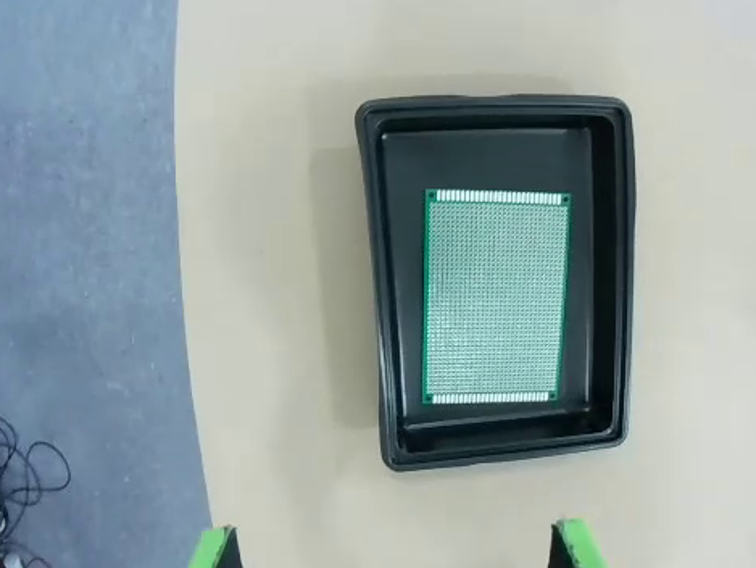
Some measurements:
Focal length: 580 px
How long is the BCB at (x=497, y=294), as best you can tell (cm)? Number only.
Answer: 11.9
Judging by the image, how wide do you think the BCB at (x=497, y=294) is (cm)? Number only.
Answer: 7.9
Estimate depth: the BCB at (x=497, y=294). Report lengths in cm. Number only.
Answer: 31.3
